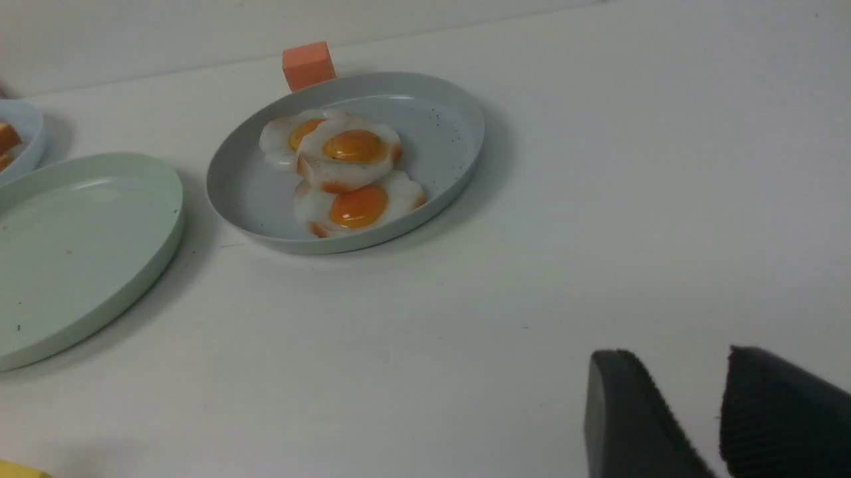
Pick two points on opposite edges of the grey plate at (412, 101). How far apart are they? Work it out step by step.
True span ≈ 18.6 cm
Edges: (214, 208), (483, 119)
Span in pixels = √((483 - 214)² + (208 - 119)²) = 283 px
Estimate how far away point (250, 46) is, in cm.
56.1
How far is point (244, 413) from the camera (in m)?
0.287
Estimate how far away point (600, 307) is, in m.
0.298
